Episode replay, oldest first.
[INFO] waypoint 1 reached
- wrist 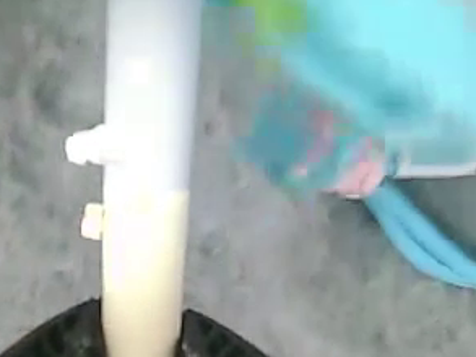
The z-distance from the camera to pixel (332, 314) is 22cm.
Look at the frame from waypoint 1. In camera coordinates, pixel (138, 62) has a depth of 11cm.
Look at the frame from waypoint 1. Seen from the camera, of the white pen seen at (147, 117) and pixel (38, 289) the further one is pixel (38, 289).
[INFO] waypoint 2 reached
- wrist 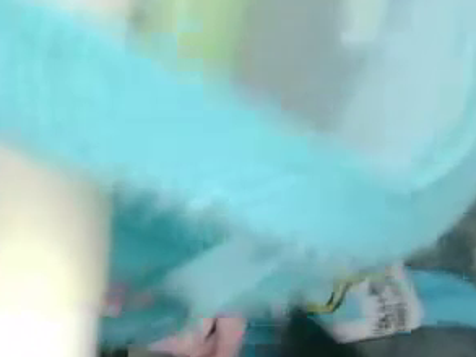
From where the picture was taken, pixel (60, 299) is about 7cm away.
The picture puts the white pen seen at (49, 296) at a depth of 7cm.
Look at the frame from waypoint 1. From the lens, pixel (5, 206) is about 20cm away.
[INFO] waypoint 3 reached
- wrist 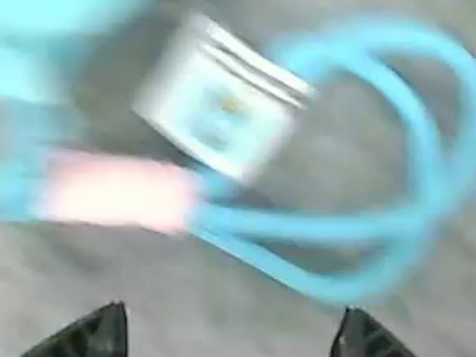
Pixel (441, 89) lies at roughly 19cm from the camera.
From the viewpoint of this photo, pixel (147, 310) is 18cm away.
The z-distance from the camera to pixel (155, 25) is 18cm.
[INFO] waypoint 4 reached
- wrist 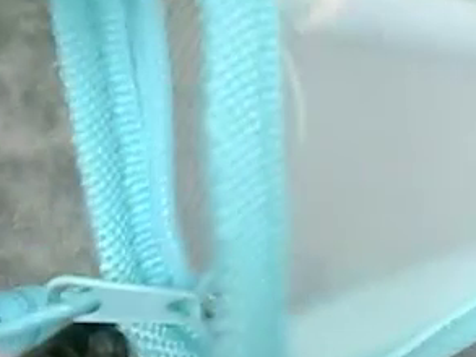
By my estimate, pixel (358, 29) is 17cm from the camera.
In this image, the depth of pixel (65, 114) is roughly 16cm.
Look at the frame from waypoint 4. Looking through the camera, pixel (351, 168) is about 17cm away.
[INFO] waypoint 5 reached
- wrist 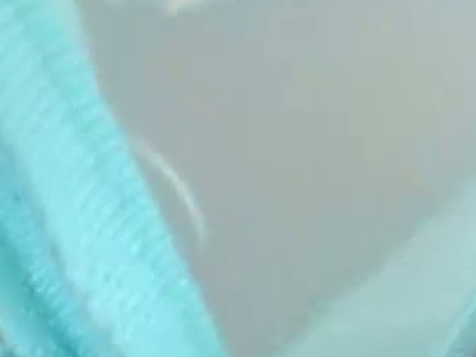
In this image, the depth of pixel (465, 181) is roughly 18cm.
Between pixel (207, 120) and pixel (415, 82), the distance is 5cm.
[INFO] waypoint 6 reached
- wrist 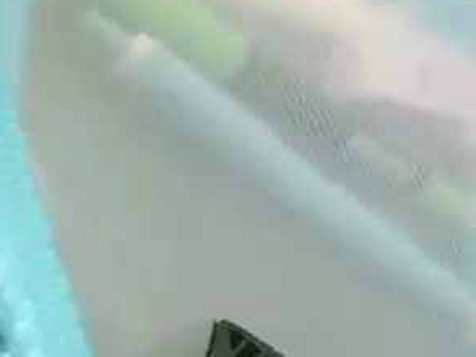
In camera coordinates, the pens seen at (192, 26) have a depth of 20cm.
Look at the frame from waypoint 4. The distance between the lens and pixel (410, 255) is 18cm.
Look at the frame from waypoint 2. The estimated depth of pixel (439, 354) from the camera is 15cm.
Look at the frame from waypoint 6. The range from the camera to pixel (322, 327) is 21cm.
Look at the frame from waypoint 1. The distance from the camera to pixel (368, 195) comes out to 19cm.
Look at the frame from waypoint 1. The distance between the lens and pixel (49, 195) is 19cm.
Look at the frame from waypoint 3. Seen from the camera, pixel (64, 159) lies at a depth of 17cm.
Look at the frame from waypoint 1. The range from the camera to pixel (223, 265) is 21cm.
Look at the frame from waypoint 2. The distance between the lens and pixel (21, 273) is 7cm.
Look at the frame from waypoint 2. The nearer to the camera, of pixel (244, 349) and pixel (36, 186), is pixel (36, 186).
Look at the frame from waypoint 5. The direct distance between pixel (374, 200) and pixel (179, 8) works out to 6cm.
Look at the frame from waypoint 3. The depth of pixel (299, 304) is 19cm.
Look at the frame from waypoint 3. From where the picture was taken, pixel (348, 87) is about 19cm away.
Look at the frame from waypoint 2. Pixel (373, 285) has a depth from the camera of 14cm.
